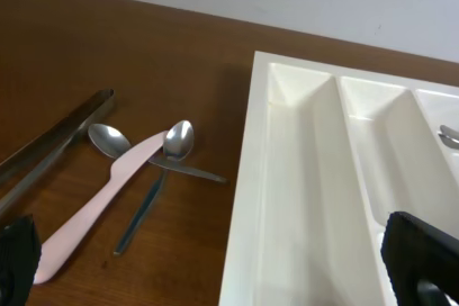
Sweeping your eyes across the image from left to right, which do you reach first, the pink knife at column 59, row 245 or the spoon at column 179, row 137?
Answer: the pink knife
Suppose someone rolled the pink knife at column 59, row 245 directly at the spoon at column 179, row 137. Would it head toward the right or left of the photo?
Answer: right
